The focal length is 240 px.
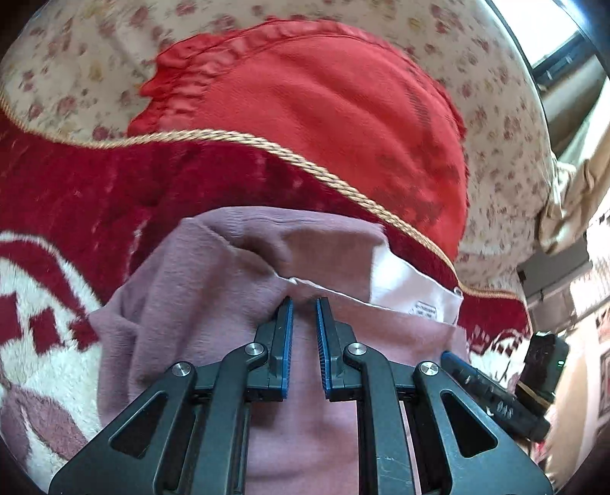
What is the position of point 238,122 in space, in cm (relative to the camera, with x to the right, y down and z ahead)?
(-4.0, -7.5, 12.3)

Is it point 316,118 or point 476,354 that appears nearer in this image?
point 316,118

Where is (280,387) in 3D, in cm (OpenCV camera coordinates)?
(-0.8, 4.3, 6.4)

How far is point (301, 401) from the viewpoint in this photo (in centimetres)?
10.0

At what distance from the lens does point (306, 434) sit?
0.295 feet

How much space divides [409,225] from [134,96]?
30.2 cm

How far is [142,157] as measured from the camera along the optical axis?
0.108 meters

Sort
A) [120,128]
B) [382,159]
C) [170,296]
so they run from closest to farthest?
[170,296], [382,159], [120,128]

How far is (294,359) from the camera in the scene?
10.9 centimetres

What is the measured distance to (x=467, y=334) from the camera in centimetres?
36.6

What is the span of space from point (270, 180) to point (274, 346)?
0.080 m

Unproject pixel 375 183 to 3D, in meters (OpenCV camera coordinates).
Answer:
(0.049, -0.045, 0.156)

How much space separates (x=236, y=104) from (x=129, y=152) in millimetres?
75

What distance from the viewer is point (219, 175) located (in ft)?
0.360

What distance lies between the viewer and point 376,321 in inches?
5.74

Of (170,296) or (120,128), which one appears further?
(120,128)

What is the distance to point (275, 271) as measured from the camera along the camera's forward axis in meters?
0.104

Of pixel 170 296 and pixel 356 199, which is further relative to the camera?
pixel 356 199

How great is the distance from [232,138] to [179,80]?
87 mm

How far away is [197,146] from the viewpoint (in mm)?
111

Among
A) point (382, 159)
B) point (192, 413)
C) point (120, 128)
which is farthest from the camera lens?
point (120, 128)

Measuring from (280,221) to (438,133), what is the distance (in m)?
0.177

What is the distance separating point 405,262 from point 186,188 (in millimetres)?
143
